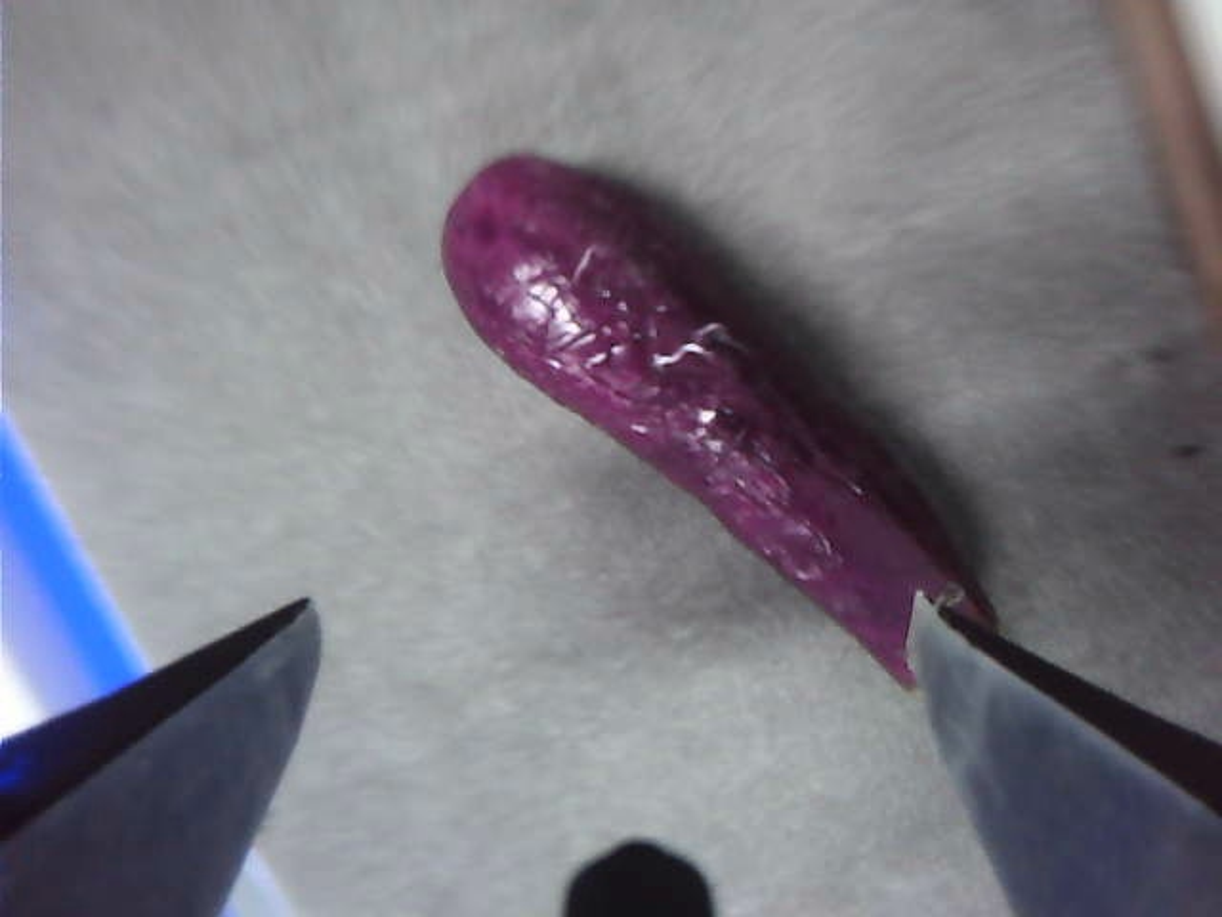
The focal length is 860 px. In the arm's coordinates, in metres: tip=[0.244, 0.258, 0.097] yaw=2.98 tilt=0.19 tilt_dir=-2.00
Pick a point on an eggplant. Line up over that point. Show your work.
Eggplant: pixel (709, 411)
Where the gripper would land: (610, 512)
Error right in the picture ≈ 0.016 m
Error up in the picture ≈ 0.031 m
Picture right, in the arm's axes = (cos(yaw), sin(yaw)) = (cos(2.98), sin(2.98)) = (-0.987, 0.161)
Picture up, in the arm's axes = (-sin(yaw), cos(yaw)) = (-0.161, -0.987)
Move = error right × picture right + error up × picture up = 0.016 × (-0.987, 0.161) + 0.031 × (-0.161, -0.987) = (-0.021, -0.028) m
New position = tip + move = (0.244, 0.258) + (-0.021, -0.028) = (0.223, 0.230) m
Length of the move = √((-0.021)² + (-0.028)²) = 0.035 m
Already lined up (within 0.02 m)? 0.035 ≥ 0.02, so no
